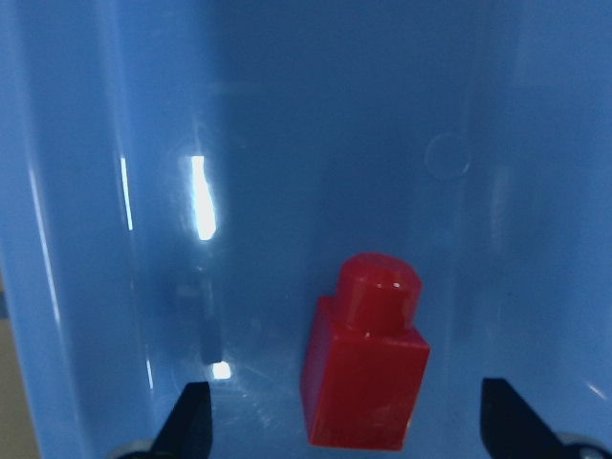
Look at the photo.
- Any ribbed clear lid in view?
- No
- blue tray visible?
- Yes
- quick q: the point at x=525, y=200 under 3 inches from the cam?
- No
- Please tell me the depth of the point at x=253, y=106 as seen from the camera. Use inches.
- 5.4 inches
- Point to the red block. Answer "skip" if you can't see it.
- x=363, y=363
